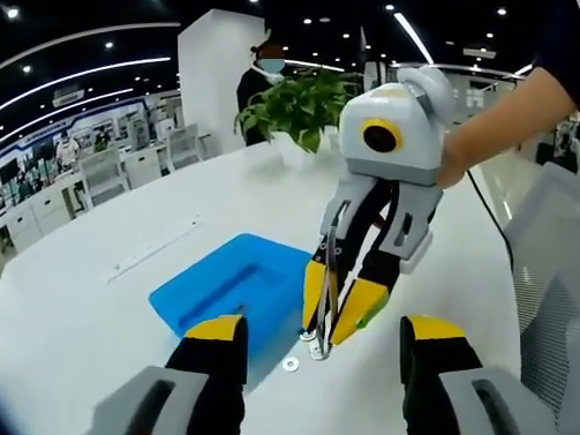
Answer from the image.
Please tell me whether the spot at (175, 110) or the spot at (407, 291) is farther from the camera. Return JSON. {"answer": "spot at (175, 110)"}
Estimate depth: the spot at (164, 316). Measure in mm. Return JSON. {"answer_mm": 207}
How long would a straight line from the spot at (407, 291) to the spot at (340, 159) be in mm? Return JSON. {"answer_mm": 677}
